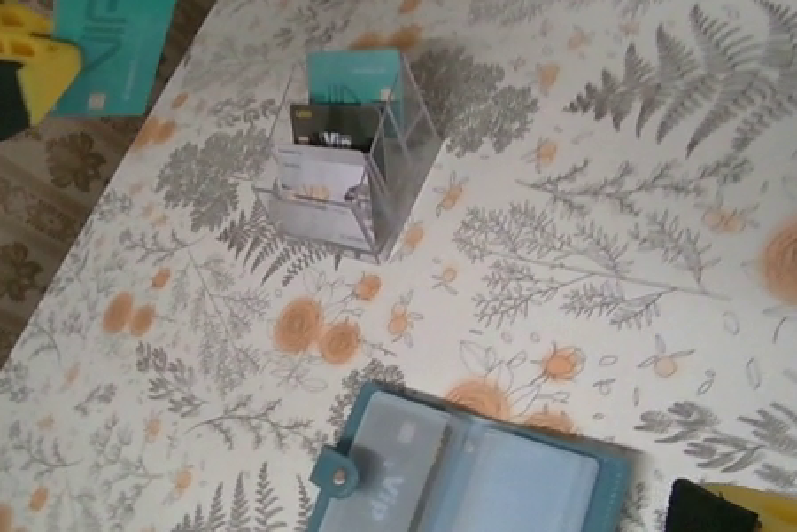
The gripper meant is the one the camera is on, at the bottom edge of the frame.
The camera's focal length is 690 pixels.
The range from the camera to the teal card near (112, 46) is 0.333 metres.
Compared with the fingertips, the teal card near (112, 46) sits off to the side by 0.100 metres left.
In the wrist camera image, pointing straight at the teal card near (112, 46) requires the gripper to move up.
